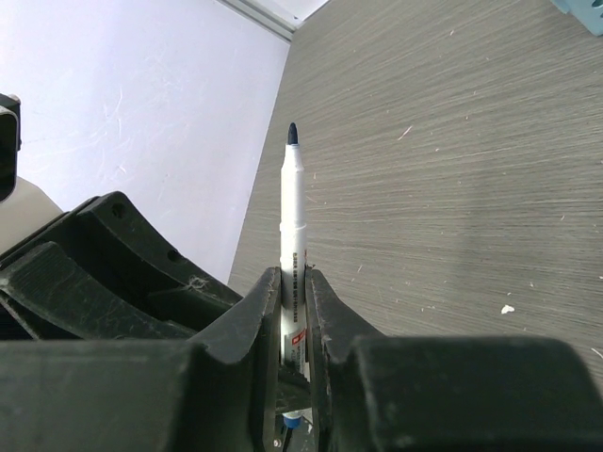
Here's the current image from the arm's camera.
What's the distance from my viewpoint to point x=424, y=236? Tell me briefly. Approximately 0.384 m.
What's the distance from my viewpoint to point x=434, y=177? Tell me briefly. Approximately 0.392 m.
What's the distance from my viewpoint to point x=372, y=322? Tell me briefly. Approximately 0.413 m.
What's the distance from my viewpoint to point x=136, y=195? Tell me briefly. Approximately 0.742 m.
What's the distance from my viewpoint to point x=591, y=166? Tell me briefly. Approximately 0.271 m.
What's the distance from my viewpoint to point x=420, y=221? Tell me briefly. Approximately 0.392 m.
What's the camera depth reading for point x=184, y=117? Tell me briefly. Roughly 0.781 m from the viewpoint.
